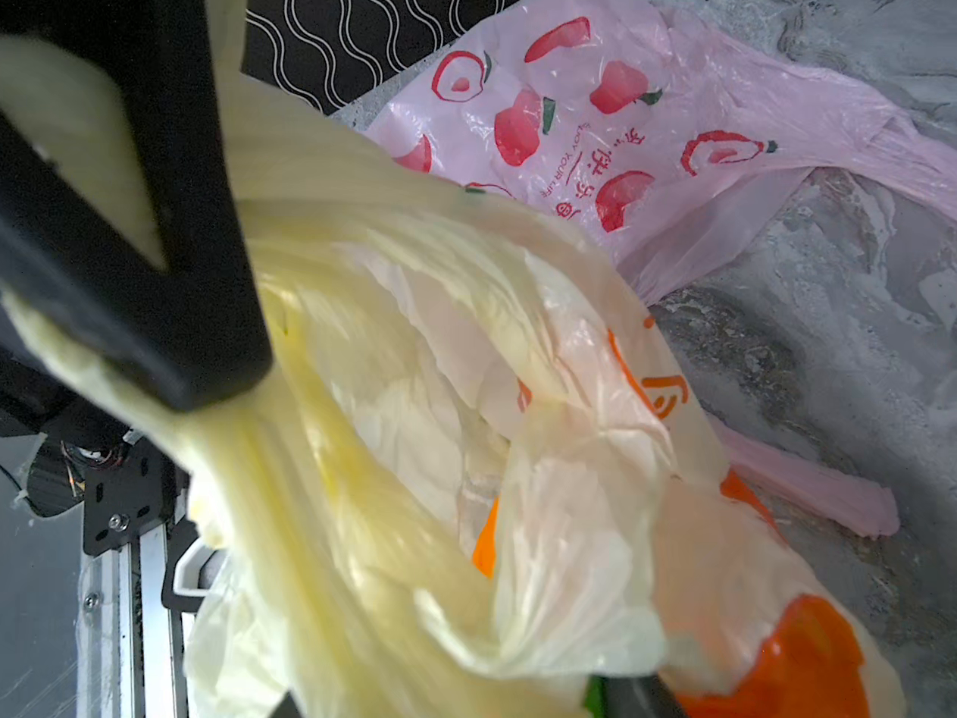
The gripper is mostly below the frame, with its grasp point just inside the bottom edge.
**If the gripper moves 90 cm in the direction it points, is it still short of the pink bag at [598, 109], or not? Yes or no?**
no

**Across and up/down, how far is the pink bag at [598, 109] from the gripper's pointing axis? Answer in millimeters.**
right: 90 mm / up: 88 mm

